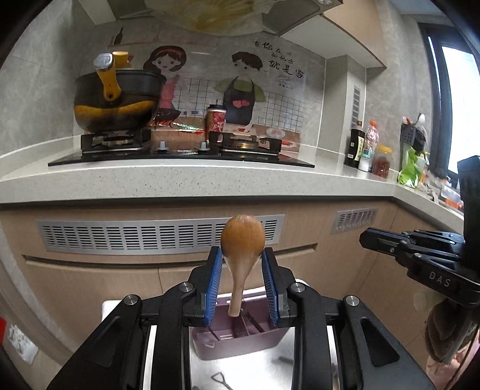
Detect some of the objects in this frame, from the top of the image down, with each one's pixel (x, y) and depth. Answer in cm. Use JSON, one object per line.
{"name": "red paper cup", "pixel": [216, 115], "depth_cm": 71.9}
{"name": "clear plastic bottle", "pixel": [372, 136], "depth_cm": 75.4}
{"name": "black gas stove", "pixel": [126, 145], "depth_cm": 44.0}
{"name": "jar with orange lid", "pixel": [383, 155], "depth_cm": 72.7}
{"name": "dark sauce bottle", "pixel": [353, 156], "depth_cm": 82.3}
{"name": "purple plastic bin", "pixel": [243, 345], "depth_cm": 25.7}

